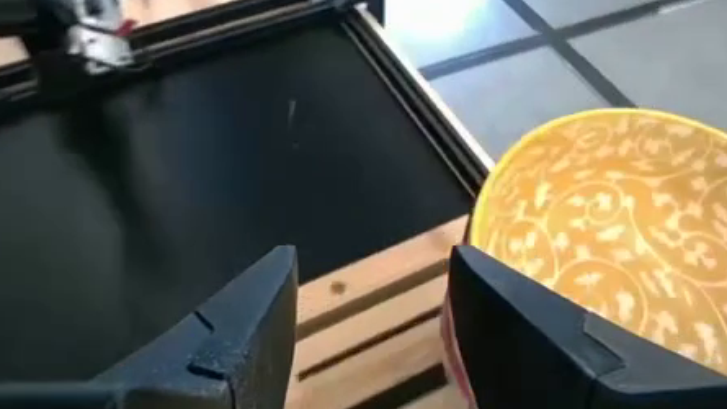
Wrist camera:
Distance from camera: which is greater, the spot at pixel (26, 180) or the spot at pixel (505, 26)? Return JSON.
Answer:
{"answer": "spot at pixel (505, 26)"}
What's the range from the camera to the spot at pixel (391, 67)? Report lengths in mm. Return JSON.
Answer:
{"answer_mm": 657}
The spot at pixel (355, 188) — depth? Report lengths in mm. Return JSON.
Answer:
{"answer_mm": 559}
Estimate how far from the lens the spot at pixel (409, 13) is. Report lengths in mm. Return JSON.
Answer:
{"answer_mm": 2150}
In this picture, how far from the camera is the spot at pixel (644, 89)? Report lengths in mm. Return JSON.
Answer:
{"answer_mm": 1893}
distance from camera to the spot at pixel (639, 367)? Report lengths in mm. Return JSON.
Answer:
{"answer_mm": 61}
